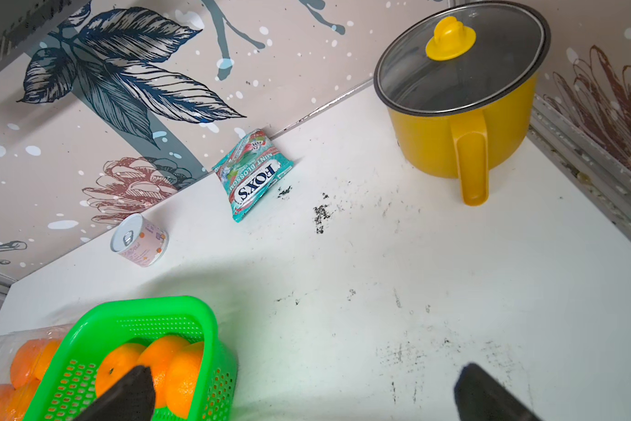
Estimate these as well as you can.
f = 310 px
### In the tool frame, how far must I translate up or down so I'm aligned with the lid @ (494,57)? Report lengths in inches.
The gripper should go 2.9 in up.

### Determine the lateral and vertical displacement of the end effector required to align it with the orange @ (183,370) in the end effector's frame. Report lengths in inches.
Go 5.3 in left and 8.4 in down.

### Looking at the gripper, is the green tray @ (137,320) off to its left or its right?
For the green tray @ (137,320), it's left.

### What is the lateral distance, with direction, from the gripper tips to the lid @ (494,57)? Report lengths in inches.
I'd say 7.3 in right.

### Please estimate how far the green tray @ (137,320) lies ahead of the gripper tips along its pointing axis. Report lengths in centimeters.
Around 23.9 cm to go.

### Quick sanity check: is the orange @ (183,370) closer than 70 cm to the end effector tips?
Yep

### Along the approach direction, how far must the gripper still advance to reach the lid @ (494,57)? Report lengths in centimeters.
27.2 cm ahead.

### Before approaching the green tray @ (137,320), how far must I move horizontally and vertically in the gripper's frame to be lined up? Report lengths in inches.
Shift 8.9 in left and 8.9 in down.

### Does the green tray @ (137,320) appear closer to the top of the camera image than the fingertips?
Yep.

